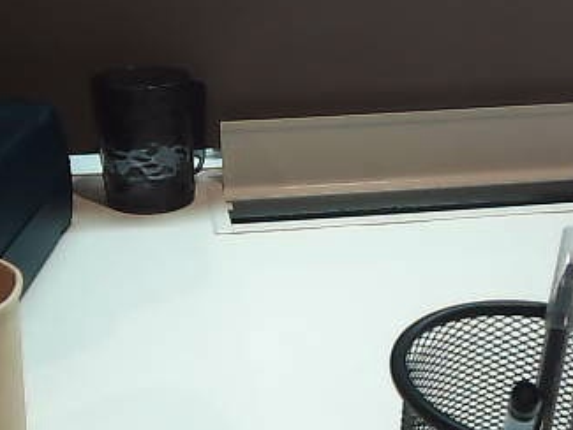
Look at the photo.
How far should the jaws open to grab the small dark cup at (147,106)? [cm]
8.4 cm

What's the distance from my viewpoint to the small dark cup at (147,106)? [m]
0.605 m

